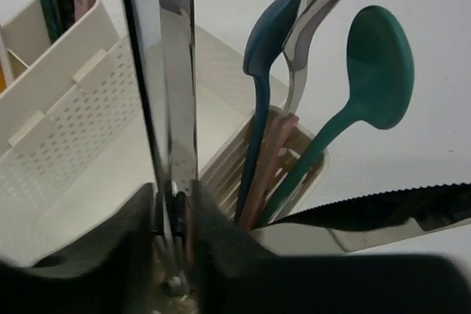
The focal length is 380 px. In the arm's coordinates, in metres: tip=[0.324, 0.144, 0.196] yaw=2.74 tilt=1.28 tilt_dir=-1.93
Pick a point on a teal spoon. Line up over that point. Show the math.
Teal spoon: at (378, 50)
Where the gripper would land: (211, 249)
Gap right in the image ≈ 0.077 m
Gap up in the image ≈ 0.037 m
Image right, in the arm's axes = (cos(yaw), sin(yaw)) = (cos(2.74), sin(2.74)) = (-0.920, 0.391)
Image up, in the arm's axes = (-sin(yaw), cos(yaw)) = (-0.391, -0.920)
Move = gap right · image right + gap up · image up = 0.077 · (-0.920, 0.391) + 0.037 · (-0.391, -0.920) = (-0.085, -0.004) m
New position = tip + move = (0.324, 0.144) + (-0.085, -0.004) = (0.239, 0.140) m
Length of the move = √((-0.085)² + (-0.004)²) = 0.085 m
Lined up before moving (within 0.02 m)? 0.085 ≥ 0.02, so no
